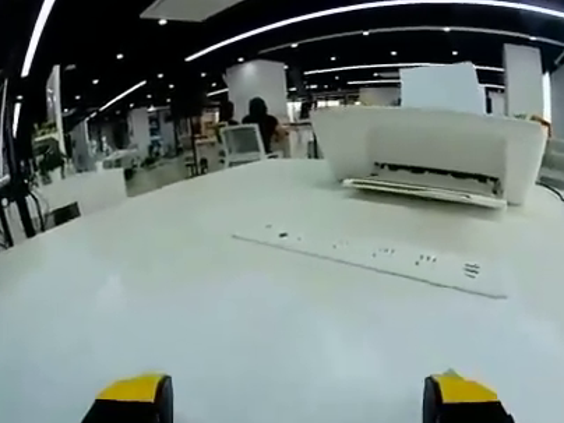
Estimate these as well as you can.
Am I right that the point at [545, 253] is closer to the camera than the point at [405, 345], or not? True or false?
false
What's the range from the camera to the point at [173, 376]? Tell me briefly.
The point at [173, 376] sits 13.7 centimetres from the camera.
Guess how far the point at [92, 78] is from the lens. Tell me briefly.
Measured from the camera, the point at [92, 78] is 439.5 centimetres away.
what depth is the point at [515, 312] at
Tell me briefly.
The distance between the lens and the point at [515, 312] is 14.9 centimetres.
